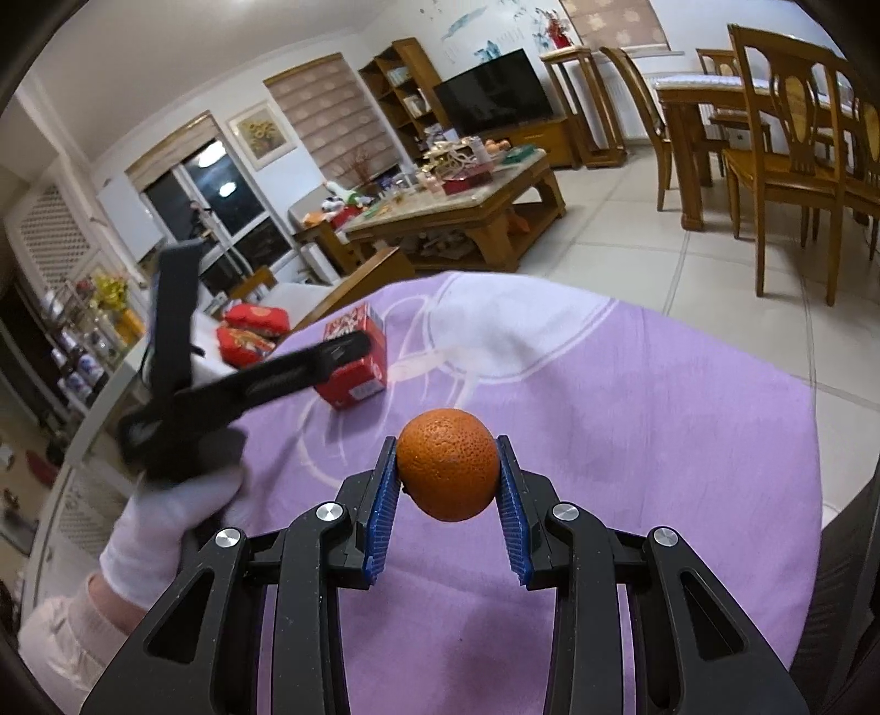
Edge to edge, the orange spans 0.033 m.
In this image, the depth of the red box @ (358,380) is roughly 0.257 m.
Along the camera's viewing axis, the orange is 0.100 m out.
